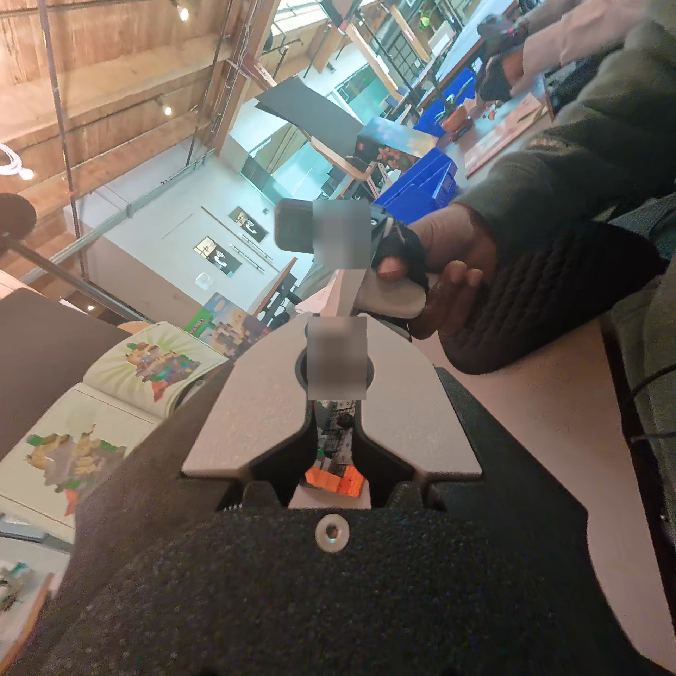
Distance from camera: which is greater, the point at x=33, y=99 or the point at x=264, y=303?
That would be the point at x=33, y=99.
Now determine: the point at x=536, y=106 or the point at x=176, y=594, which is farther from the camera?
The point at x=536, y=106 is the more distant one.
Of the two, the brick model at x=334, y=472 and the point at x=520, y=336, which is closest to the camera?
The nearer one is the point at x=520, y=336.
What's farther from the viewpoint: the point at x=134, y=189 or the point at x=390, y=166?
The more distant is the point at x=134, y=189.
